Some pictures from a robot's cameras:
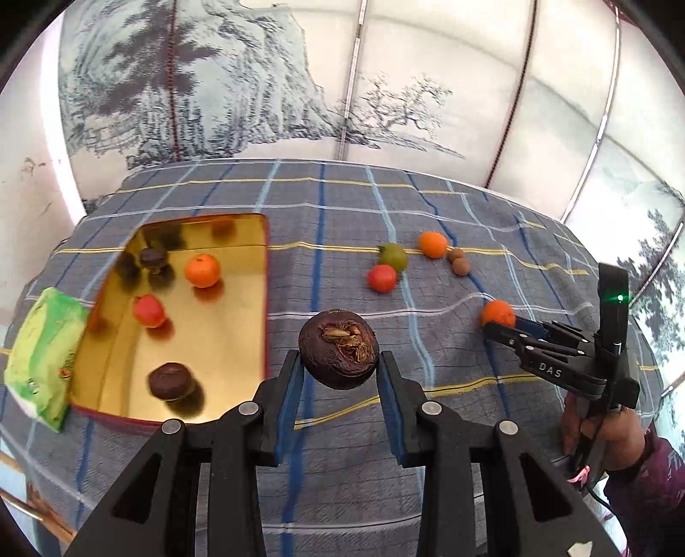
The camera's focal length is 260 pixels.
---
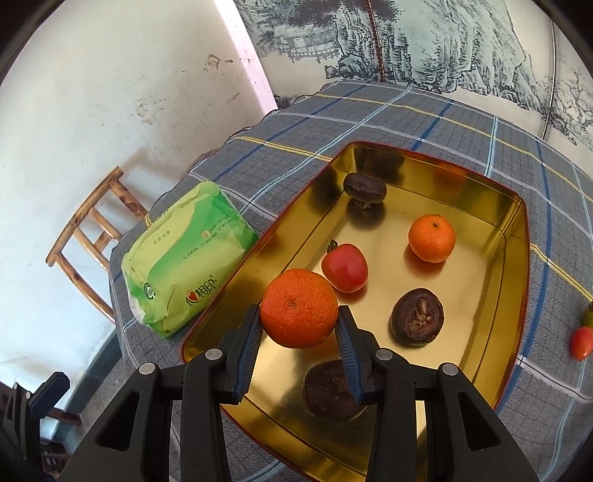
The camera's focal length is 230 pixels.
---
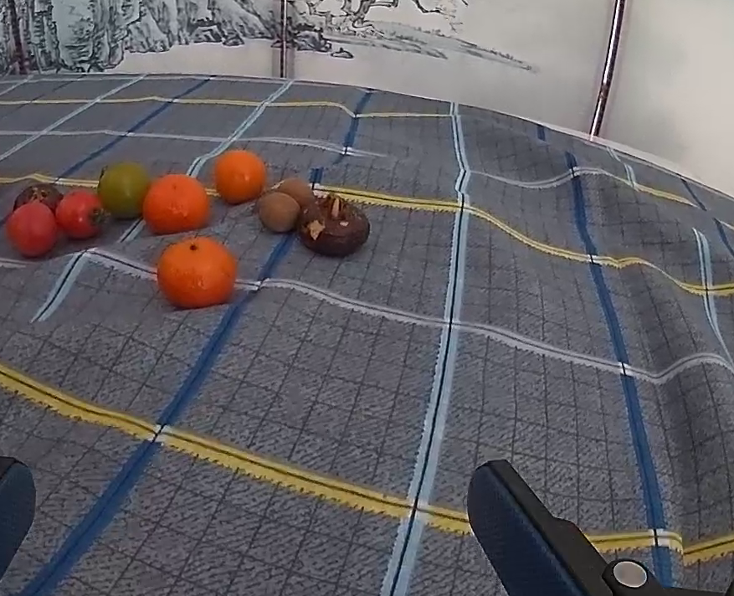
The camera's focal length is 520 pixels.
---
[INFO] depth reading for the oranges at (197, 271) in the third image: 23.7 cm
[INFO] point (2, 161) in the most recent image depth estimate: 36.9 cm
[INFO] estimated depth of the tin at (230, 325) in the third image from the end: 24.0 cm
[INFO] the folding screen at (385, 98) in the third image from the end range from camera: 57.2 cm
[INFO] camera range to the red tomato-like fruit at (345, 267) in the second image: 15.1 cm
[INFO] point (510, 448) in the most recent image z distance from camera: 20.9 cm
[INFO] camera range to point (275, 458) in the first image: 6.3 cm
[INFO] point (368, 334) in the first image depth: 11.5 cm
